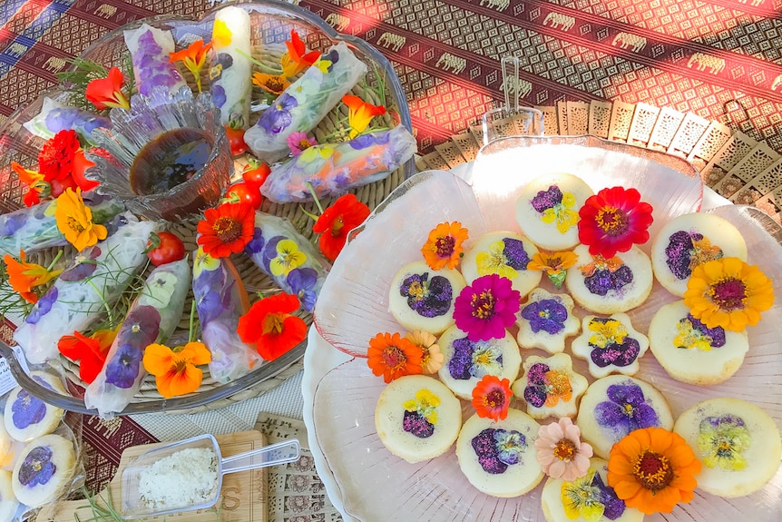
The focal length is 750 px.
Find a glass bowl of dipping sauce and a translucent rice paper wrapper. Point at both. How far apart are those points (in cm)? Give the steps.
Glass bowl of dipping sauce: at (164, 154), depth ≈ 52.3 cm
Translucent rice paper wrapper: at (340, 165), depth ≈ 49.5 cm
Gap across the image ≈ 12.6 cm
Depth gap = 52.3 - 49.5 = 2.8 cm
Distance = √(gap across the image² + depth gap²) = √(12.6² + 2.8²) = 12.9 cm
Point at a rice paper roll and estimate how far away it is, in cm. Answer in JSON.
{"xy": [139, 336], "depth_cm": 46.4}
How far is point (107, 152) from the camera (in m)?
0.508
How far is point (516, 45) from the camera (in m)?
0.636
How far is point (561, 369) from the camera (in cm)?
38.4
